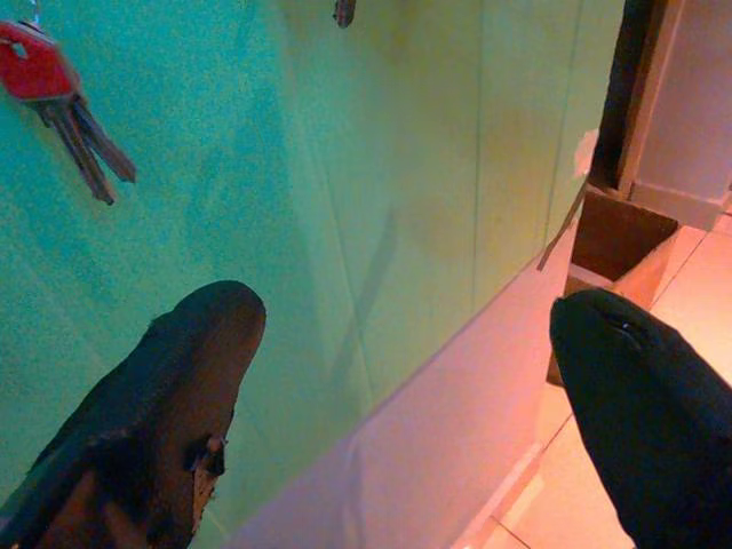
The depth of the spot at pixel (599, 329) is 8.2 centimetres.
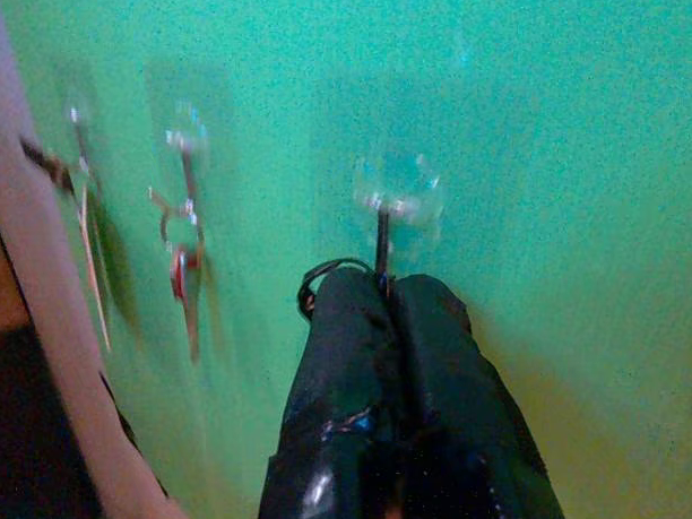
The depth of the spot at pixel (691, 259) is 6.7 centimetres.
